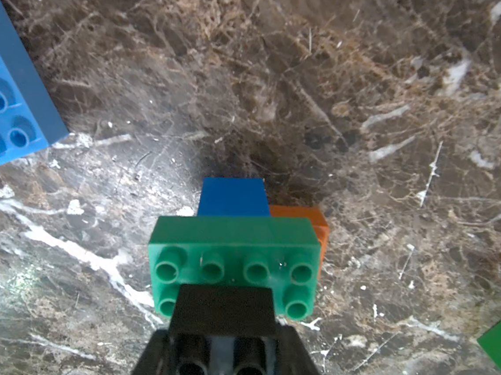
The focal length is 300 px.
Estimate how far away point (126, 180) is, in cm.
16.2
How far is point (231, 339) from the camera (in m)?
0.08
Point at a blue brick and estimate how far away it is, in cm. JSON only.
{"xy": [232, 196], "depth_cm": 14.3}
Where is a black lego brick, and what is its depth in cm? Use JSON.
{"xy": [222, 314], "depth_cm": 9.0}
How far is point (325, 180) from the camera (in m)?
0.16
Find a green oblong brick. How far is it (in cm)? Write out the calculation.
Pixel: (235, 246)
Opposite edges: (149, 265), (318, 269)
Apparent size = sqrt((318 - 149)^2 + (269 - 265)^2) = 169 px
Real size ≈ 6.2 cm
Distance = focal length * real size / apparent size = 300 * 6.2 / 169 = 11.0 cm
